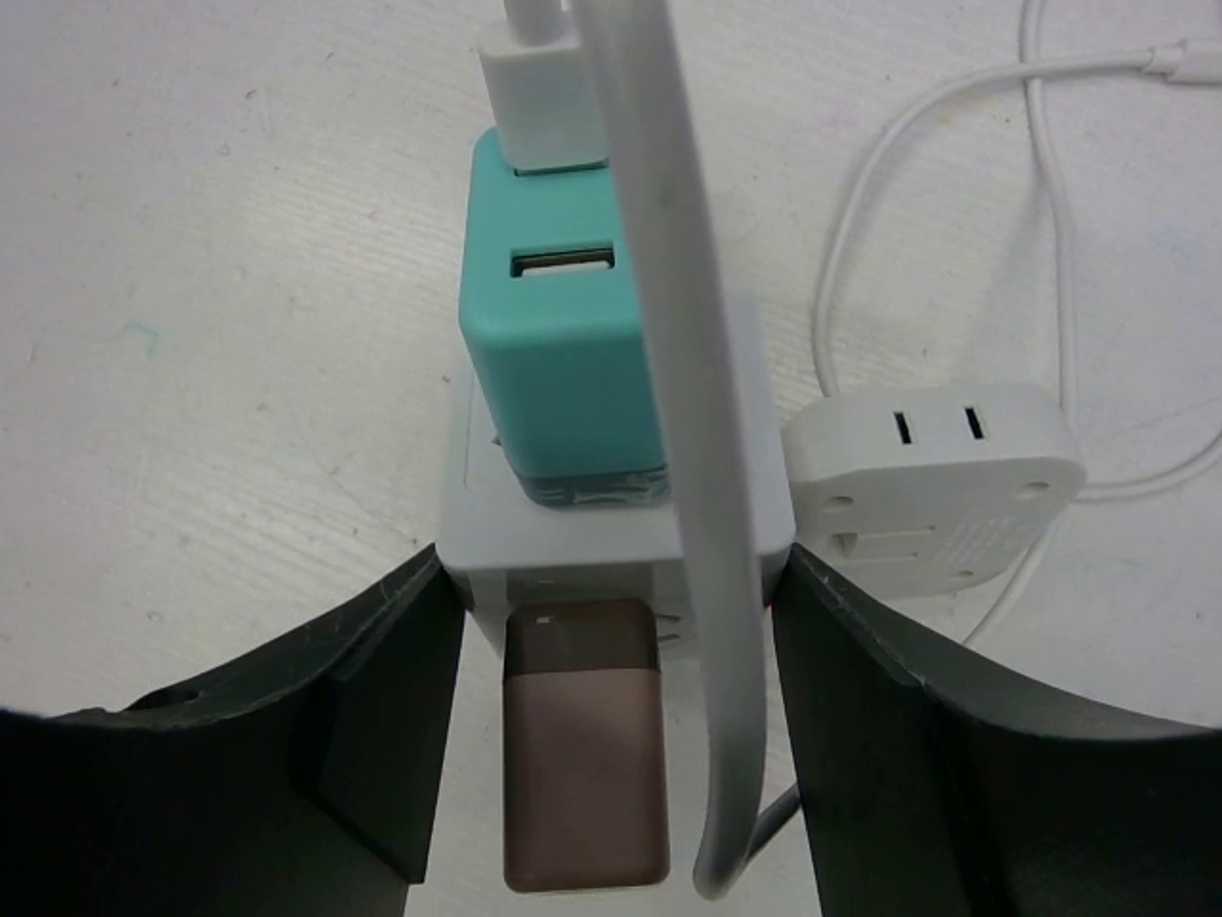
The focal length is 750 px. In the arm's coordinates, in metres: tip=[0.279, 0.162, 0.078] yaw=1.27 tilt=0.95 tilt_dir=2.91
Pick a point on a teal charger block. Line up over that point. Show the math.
Teal charger block: pixel (564, 363)
Where the gripper would land: (619, 560)
Offset right in the image ≈ -0.003 m
Offset up in the image ≈ 0.030 m
Image right, in the arm's axes = (cos(yaw), sin(yaw)) = (cos(1.27), sin(1.27)) = (0.296, 0.955)
Image up, in the arm's axes = (-sin(yaw), cos(yaw)) = (-0.955, 0.296)
Move = offset right × image right + offset up × image up = -0.003 × (0.296, 0.955) + 0.030 × (-0.955, 0.296) = (-0.030, 0.006) m
Target = tip + move = (0.279, 0.162) + (-0.030, 0.006) = (0.249, 0.168) m
Distance to move = √((-0.030)² + 0.006²) = 0.031 m
Lined up to begin with (within 0.02 m)? 0.031 ≥ 0.02, so no
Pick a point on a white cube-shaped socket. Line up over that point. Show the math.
White cube-shaped socket: pixel (573, 545)
Where the gripper would land: (619, 560)
Offset right in the image ≈ -0.005 m
Offset up in the image ≈ 0.004 m
Image right, in the arm's axes = (cos(yaw), sin(yaw)) = (cos(1.27), sin(1.27)) = (0.296, 0.955)
Image up, in the arm's axes = (-sin(yaw), cos(yaw)) = (-0.955, 0.296)
Move = offset right × image right + offset up × image up = -0.005 × (0.296, 0.955) + 0.004 × (-0.955, 0.296) = (-0.005, -0.004) m
Target = tip + move = (0.279, 0.162) + (-0.005, -0.004) = (0.274, 0.158) m
Distance to move = √((-0.005)² + (-0.004)²) = 0.006 m
Lined up to begin with (within 0.02 m)? 0.006 < 0.02, so yes
